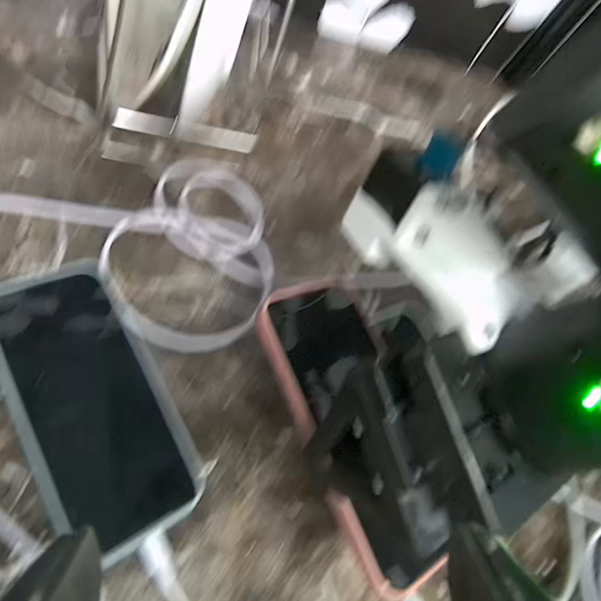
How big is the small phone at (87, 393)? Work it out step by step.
Actual size ≈ 14.8 cm
Endpoints: (42, 276), (143, 537)
Size in the image = √((143 − 42)² + (537 − 276)²) = 280 px
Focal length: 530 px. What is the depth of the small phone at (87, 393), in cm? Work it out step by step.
Distance from the camera = focal length × actual size ÷ size in the image = 530 × 14.8 ÷ 280 = 28.0 cm
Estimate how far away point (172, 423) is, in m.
0.300
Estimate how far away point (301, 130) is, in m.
0.519
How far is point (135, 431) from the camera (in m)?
0.289
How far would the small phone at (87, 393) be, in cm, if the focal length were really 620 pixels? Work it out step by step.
Distance from the camera = focal length × actual size ÷ size in the image = 620 × 14.8 ÷ 280 = 32.8 cm
